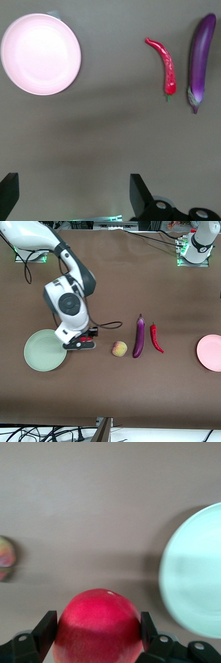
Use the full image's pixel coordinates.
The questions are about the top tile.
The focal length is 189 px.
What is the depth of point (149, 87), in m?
0.513
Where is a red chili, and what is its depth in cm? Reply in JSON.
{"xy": [167, 65], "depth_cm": 48.0}
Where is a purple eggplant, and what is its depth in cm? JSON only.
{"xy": [200, 56], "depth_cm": 45.8}
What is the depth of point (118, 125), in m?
0.543
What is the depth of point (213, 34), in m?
0.476
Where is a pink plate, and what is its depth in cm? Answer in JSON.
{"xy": [41, 54], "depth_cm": 48.2}
